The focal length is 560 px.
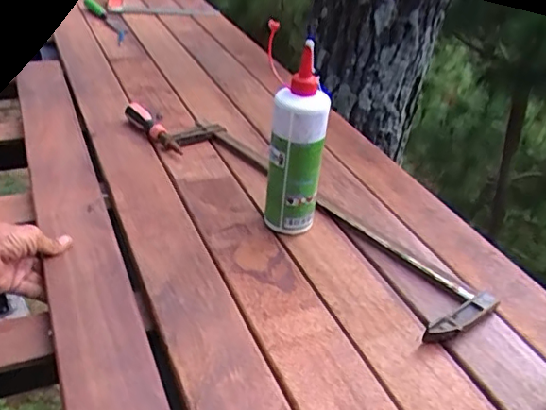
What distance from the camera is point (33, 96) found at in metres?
1.002

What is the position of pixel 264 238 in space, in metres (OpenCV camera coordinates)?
(-0.012, 0.044, 0.726)

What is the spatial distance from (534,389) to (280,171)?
1.189ft

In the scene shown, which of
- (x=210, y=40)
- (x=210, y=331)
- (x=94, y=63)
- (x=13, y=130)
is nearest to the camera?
(x=210, y=331)

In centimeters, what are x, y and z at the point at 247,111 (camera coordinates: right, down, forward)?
(-4.6, -17.3, 103.7)

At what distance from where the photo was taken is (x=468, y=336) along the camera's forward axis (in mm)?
595

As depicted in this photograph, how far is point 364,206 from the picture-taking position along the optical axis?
801 millimetres

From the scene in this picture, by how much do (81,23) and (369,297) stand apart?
109.1 centimetres

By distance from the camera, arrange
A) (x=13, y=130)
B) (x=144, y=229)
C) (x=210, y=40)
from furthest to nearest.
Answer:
1. (x=210, y=40)
2. (x=13, y=130)
3. (x=144, y=229)

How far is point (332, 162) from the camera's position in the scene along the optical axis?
2.952 ft

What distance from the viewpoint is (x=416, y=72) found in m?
1.488

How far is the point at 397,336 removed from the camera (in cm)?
59.6

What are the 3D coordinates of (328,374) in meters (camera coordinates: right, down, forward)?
(0.054, 0.166, 0.546)

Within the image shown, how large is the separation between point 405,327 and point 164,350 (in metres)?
0.259

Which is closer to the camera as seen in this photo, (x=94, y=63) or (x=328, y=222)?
(x=328, y=222)

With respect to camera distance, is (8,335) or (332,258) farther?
(332,258)

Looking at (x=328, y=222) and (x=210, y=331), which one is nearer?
(x=210, y=331)

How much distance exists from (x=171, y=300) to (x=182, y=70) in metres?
0.671

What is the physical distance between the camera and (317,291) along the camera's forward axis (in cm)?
64.6

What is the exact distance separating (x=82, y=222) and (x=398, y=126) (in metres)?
0.979

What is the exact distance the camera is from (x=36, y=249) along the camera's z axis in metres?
0.621

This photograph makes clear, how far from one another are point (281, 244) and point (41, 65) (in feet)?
2.364

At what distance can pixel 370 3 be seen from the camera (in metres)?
1.347
